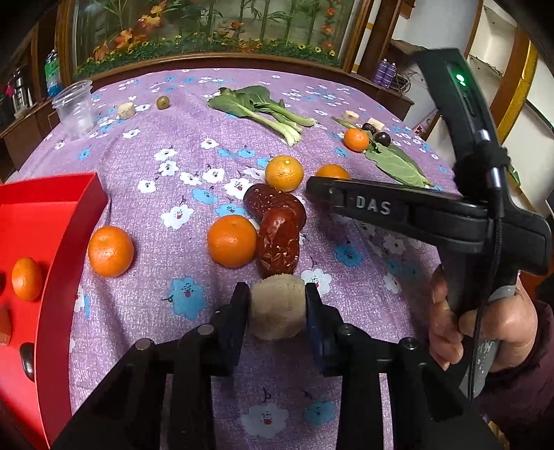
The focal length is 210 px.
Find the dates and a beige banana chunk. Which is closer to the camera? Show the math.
Dates: at (278, 239), depth ~ 11.9 cm
Beige banana chunk: at (277, 305), depth ~ 9.9 cm
Compare the depths: 9.9 < 11.9
Answer: beige banana chunk
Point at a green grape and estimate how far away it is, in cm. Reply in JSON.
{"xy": [163, 101], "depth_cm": 25.9}
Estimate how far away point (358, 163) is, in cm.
25.2
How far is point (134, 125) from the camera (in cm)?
22.9
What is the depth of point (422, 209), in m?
0.070
